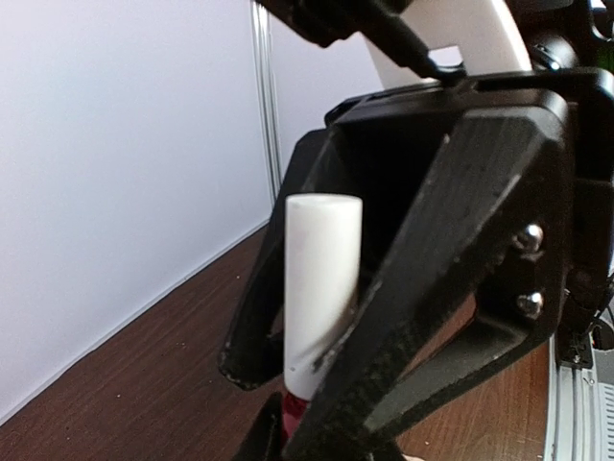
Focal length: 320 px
Prompt: Guess how far the spot at pixel column 76, row 274 is from the lens.
Response: 46.4 cm, roughly.

Prompt: How far back from the lens is the spot at pixel column 313, row 367?
Response: Maybe 6.5 cm.

Prompt: The spot at pixel column 39, row 159 and the spot at pixel column 545, row 144: which one is nearer to the camera?
Response: Looks like the spot at pixel column 545, row 144.

Prompt: Depth check: which is nearer the camera, the spot at pixel column 325, row 103 or the spot at pixel column 128, row 242?
Response: The spot at pixel column 128, row 242, by the look of it.

Prompt: What's the distance from my viewpoint to the spot at pixel column 142, row 432?
Response: Looks like 34.6 cm.

